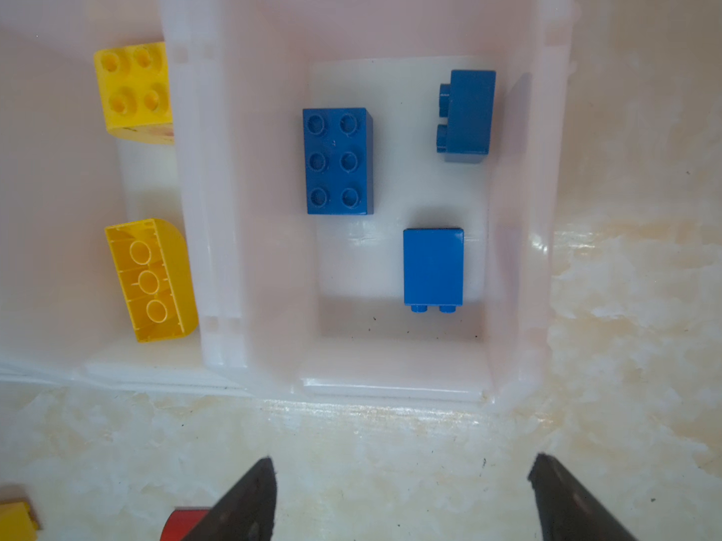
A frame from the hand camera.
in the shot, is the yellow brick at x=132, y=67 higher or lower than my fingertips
higher

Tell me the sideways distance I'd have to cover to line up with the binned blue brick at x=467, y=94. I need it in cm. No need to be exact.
right: 3 cm

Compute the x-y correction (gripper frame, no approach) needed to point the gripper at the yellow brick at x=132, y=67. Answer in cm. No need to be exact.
left: 12 cm / up: 10 cm

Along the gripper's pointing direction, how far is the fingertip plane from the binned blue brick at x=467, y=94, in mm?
about 104 mm

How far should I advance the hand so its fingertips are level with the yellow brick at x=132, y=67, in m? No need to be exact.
about 0.12 m

